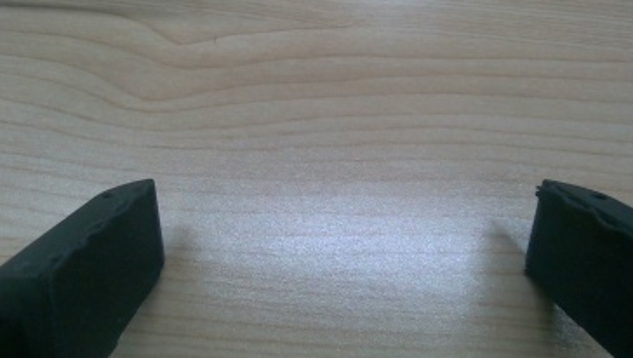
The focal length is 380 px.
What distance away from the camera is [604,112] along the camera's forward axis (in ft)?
0.40

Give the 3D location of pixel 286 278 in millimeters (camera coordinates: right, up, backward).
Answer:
(-8, -26, -99)

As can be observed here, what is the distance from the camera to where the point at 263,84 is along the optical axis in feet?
0.41

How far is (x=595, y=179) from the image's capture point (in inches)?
4.43

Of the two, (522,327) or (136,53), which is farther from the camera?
(136,53)

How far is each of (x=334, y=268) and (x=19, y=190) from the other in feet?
0.31

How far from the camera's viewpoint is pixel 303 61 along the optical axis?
0.425 ft

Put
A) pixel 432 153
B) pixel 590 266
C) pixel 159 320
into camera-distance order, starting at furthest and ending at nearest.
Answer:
pixel 432 153 → pixel 159 320 → pixel 590 266

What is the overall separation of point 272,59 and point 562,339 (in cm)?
11.6

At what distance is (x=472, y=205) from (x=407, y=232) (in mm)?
21

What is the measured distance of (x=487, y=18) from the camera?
0.14 meters

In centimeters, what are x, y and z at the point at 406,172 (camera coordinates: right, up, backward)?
(2.6, 0.2, -11.2)

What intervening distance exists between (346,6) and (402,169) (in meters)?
0.07

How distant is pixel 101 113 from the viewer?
11.9 centimetres

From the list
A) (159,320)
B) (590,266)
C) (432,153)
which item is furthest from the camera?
(432,153)

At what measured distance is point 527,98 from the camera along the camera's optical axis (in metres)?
0.12

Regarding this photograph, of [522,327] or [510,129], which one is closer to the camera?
[522,327]

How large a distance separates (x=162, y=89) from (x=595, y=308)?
127mm

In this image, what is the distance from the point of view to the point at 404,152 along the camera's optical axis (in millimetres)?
115

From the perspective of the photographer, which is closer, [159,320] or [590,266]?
[590,266]

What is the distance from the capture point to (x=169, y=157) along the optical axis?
4.45 inches

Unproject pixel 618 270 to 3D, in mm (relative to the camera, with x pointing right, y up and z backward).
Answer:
(52, -16, -65)
